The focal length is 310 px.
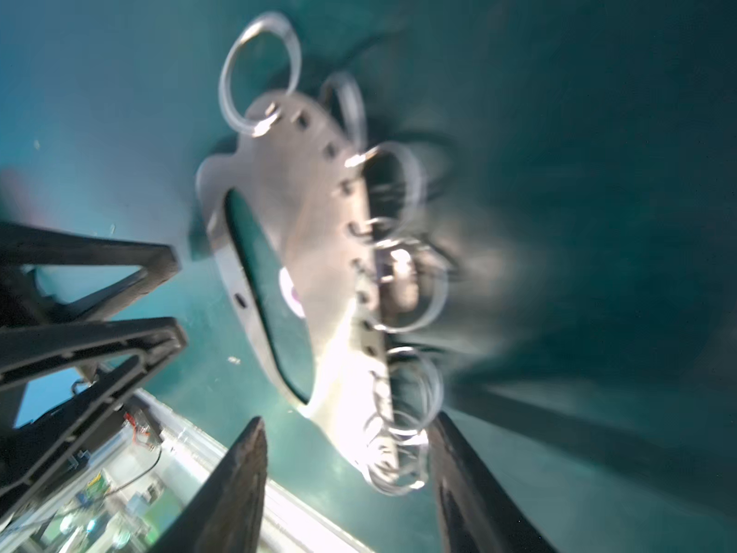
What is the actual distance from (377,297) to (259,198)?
5.0 centimetres

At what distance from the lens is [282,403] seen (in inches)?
6.80

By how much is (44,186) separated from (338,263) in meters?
0.271

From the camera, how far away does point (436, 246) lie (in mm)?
81

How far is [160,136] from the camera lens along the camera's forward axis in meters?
0.115

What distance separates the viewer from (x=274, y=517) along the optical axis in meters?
0.296

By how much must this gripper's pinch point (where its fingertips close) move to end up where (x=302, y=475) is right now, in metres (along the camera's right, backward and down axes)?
(-0.035, -0.111, 0.077)

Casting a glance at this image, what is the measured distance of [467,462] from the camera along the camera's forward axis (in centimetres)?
7.5

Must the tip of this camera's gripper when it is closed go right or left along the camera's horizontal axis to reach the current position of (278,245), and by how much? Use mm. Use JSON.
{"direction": "left", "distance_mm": 23}

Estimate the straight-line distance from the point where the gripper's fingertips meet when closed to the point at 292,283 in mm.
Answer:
48

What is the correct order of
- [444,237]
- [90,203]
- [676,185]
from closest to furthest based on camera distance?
[676,185] < [444,237] < [90,203]

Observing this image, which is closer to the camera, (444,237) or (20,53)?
(444,237)

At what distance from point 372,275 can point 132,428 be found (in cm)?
51.7

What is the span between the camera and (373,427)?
0.422 feet

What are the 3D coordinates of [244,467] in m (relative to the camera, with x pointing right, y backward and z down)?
(-0.032, -0.080, 0.045)

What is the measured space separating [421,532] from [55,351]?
0.550 feet

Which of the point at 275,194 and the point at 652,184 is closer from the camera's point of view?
the point at 652,184

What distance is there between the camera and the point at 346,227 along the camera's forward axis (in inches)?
3.46

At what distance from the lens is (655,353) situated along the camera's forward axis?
0.070m

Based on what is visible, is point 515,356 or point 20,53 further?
point 20,53

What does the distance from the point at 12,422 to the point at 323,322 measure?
4.03 inches

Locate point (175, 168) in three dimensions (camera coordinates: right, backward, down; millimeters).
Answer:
(-81, -120, -42)

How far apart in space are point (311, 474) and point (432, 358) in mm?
146

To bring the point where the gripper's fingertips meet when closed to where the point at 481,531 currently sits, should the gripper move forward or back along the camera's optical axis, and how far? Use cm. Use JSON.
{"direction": "back", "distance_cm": 3.4}

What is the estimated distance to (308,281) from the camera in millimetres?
107

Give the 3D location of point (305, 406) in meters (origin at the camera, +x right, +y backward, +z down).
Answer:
(-0.032, -0.157, 0.060)

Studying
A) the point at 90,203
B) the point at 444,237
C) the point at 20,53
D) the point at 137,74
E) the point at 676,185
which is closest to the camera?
the point at 676,185
